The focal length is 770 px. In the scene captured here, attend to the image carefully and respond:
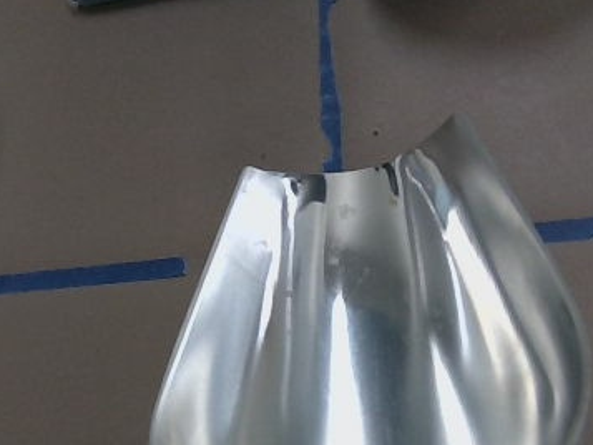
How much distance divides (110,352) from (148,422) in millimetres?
39

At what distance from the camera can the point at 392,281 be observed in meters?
0.21

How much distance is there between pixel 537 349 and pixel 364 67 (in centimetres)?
21.7

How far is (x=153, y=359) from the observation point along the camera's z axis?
1.157 feet

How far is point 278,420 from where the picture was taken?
194mm

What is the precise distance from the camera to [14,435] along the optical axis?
1.164ft

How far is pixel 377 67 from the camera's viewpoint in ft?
1.24

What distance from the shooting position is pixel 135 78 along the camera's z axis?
40.7 cm

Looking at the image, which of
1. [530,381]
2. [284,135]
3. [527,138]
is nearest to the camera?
[530,381]

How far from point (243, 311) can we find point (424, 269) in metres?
0.05

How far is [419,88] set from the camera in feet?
1.21

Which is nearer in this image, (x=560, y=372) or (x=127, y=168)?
(x=560, y=372)

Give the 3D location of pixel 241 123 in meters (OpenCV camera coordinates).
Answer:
(-0.027, -0.049, 0.384)

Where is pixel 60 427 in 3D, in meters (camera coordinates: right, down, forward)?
(-0.109, 0.095, 0.352)

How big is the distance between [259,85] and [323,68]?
0.03m

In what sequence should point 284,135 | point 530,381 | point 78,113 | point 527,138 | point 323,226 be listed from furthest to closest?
point 78,113, point 284,135, point 527,138, point 323,226, point 530,381

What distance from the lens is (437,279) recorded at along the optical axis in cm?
20.6

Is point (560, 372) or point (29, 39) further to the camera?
point (29, 39)

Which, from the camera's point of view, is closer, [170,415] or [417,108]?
[170,415]

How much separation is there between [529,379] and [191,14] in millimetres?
291

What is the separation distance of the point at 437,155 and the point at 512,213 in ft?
0.09

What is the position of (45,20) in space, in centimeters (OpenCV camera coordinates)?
(-13.8, -11.1, 43.3)

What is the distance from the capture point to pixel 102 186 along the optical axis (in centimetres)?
38.9
